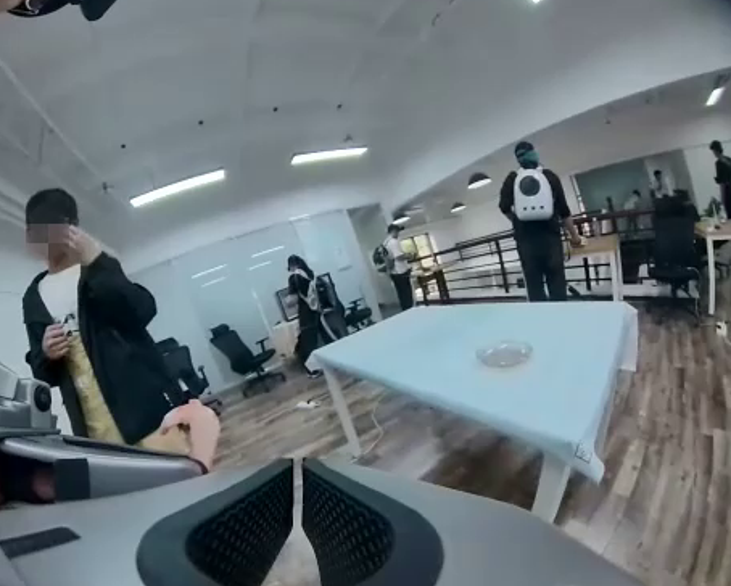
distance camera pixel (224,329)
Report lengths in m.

3.149 meters

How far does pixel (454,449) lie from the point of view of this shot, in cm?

123.2 centimeters

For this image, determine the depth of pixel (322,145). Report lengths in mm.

4095 millimeters

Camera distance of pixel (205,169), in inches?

125.7 inches

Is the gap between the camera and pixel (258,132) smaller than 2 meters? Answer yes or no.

No

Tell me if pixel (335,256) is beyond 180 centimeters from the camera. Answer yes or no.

Yes

